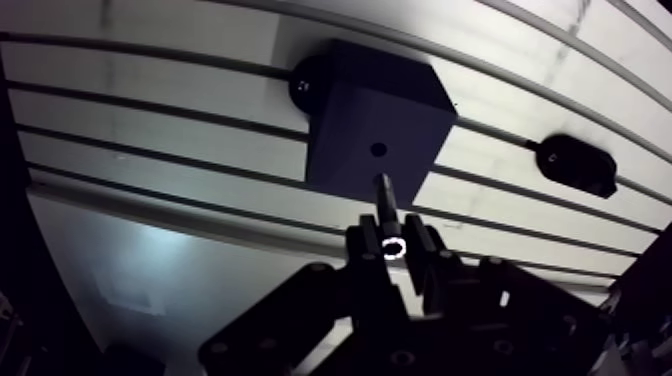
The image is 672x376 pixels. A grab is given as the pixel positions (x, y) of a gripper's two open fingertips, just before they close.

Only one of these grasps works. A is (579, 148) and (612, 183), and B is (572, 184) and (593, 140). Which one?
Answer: B

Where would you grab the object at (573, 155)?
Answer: [[581, 197], [613, 134]]

